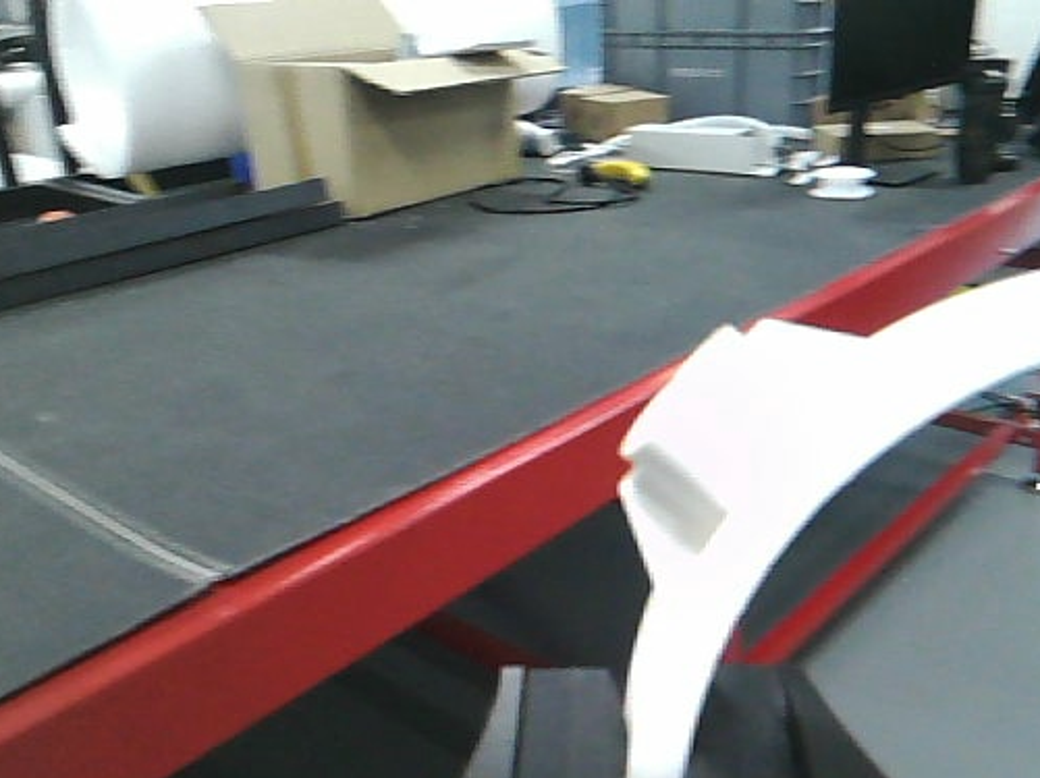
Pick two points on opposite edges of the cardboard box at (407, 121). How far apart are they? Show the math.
Real size ≈ 49.5 cm
Opposite edges: (240, 67), (518, 158)
Apparent size = √((518 − 240)² + (158 − 67)²) = 293 px
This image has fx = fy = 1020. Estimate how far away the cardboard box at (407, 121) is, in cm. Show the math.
Distance from the camera = focal length × real size / apparent size = 1020 × 49.5 / 293 = 172.3 cm
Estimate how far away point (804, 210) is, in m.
1.65
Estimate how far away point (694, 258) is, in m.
1.43
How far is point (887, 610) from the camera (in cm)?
192.9
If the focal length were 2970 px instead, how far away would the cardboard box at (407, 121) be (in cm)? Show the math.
Distance from the camera = focal length × real size / apparent size = 2970 × 49.5 / 293 = 501.8 cm
